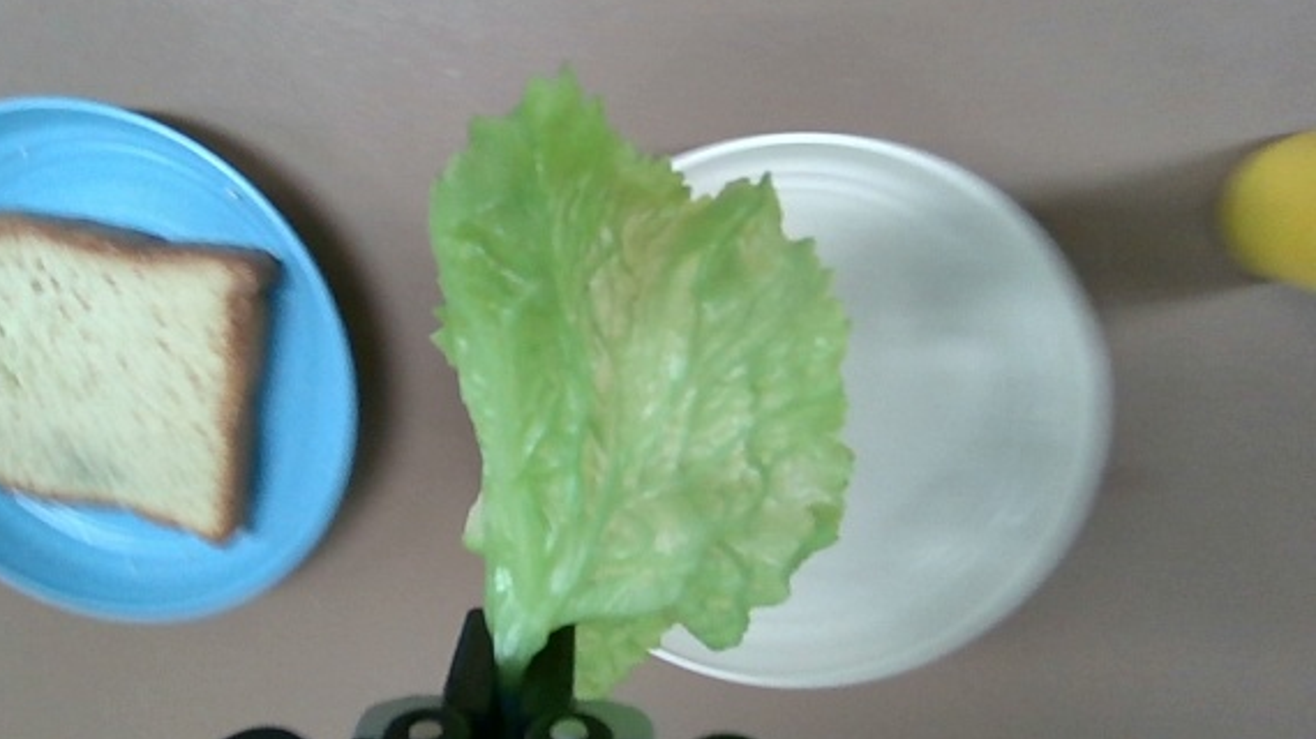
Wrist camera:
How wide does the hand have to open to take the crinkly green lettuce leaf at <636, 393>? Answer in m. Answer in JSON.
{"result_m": 0.065}
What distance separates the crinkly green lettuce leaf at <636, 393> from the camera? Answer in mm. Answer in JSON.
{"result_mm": 142}
